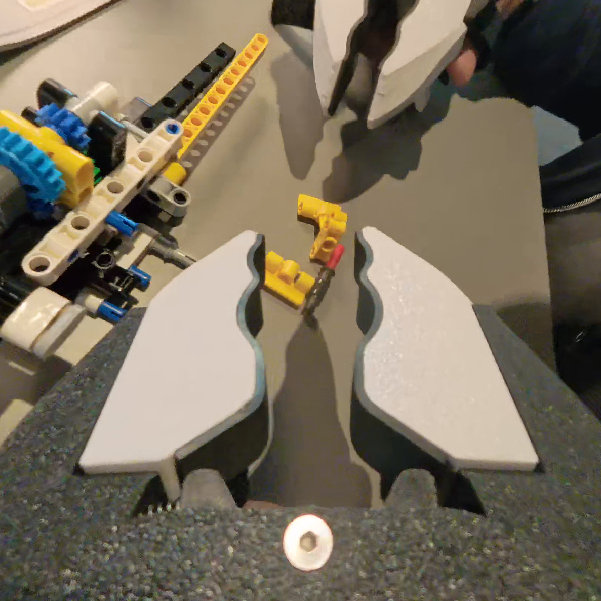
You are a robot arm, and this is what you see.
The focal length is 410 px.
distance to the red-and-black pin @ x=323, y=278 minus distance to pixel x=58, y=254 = 6.6 cm
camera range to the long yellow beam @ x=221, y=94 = 18.2 cm
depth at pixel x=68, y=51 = 18.2 cm
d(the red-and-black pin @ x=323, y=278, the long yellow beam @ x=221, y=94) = 9.8 cm
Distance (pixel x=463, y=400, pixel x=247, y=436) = 3.8 cm
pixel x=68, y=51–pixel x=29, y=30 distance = 1.6 cm
